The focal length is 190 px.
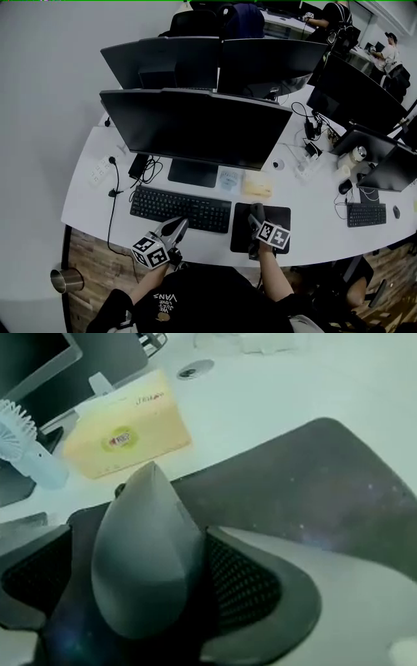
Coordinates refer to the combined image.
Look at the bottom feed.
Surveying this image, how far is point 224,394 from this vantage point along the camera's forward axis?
20.4 centimetres

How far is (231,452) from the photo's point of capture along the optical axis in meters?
0.16

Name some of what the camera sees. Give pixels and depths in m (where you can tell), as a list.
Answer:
- mouse [143,547]
- small pale fan [11,440]: 0.114 m
- yellow box [124,434]: 0.143 m

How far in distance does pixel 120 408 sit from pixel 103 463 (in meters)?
0.06

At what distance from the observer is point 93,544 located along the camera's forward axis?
0.452 feet

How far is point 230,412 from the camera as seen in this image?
187mm

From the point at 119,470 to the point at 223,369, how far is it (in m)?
0.20

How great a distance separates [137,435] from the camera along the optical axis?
0.15 metres

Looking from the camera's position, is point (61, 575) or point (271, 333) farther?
point (271, 333)

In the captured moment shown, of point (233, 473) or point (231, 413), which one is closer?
point (233, 473)

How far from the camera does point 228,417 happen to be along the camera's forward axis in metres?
0.18

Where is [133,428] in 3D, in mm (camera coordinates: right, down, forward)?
(-60, -57, 140)

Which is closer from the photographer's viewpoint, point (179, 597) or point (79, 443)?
point (179, 597)

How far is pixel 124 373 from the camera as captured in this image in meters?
0.30

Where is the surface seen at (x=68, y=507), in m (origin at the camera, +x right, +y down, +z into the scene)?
(-0.142, 0.018, 0.167)

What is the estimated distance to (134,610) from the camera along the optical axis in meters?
0.07

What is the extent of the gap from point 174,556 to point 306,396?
0.18m

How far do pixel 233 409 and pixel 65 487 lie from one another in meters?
0.21
